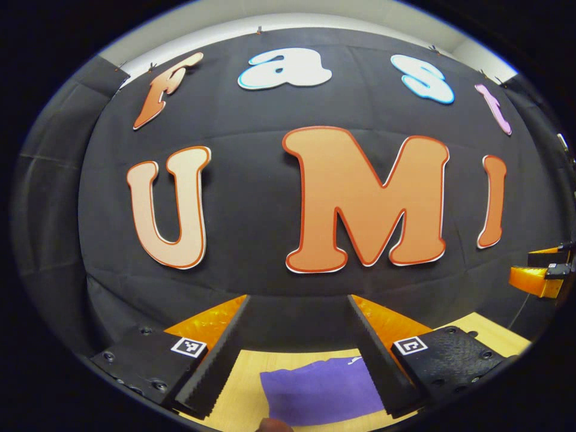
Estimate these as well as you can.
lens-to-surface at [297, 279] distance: 0.393 m
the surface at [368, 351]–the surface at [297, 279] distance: 0.326 m
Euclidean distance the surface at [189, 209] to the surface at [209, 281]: 0.202 m
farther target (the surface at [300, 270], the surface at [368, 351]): The surface at [300, 270]
